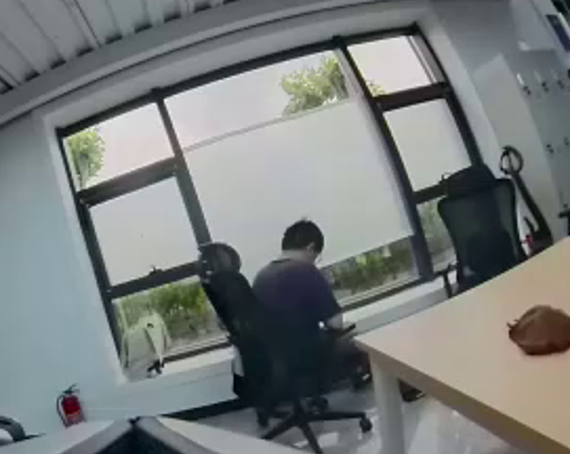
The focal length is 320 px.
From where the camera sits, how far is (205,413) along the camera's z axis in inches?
79.63

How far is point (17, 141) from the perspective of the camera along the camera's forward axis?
187.8 centimetres

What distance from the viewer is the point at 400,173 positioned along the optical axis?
281.0 cm

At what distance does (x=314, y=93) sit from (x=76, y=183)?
212.8 centimetres

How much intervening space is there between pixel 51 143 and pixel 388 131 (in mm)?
2748

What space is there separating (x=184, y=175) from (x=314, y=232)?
1.241 meters

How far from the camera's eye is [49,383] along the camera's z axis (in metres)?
1.715

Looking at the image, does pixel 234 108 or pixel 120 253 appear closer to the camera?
pixel 120 253

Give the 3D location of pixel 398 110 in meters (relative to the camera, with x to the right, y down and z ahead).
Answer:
(1.029, -1.000, 2.950)

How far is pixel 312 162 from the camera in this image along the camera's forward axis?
268.6 cm

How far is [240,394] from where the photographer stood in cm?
148.4

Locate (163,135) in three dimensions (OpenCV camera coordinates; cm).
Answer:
(-92.7, -76.5, 242.7)

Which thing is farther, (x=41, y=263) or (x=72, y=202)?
(x=72, y=202)

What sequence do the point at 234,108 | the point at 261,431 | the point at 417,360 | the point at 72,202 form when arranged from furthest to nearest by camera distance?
1. the point at 234,108
2. the point at 72,202
3. the point at 261,431
4. the point at 417,360

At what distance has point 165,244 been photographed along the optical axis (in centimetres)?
233.0

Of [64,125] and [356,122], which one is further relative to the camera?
[356,122]

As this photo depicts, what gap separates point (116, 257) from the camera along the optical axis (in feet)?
7.296

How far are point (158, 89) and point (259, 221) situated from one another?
1.375 metres

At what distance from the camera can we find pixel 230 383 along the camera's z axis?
2.095 metres

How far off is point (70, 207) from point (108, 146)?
62.5 centimetres

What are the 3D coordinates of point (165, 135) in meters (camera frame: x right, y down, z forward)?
(-0.908, -0.762, 2.425)

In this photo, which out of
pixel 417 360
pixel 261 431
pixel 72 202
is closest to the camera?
pixel 417 360

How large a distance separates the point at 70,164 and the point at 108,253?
83.3 centimetres
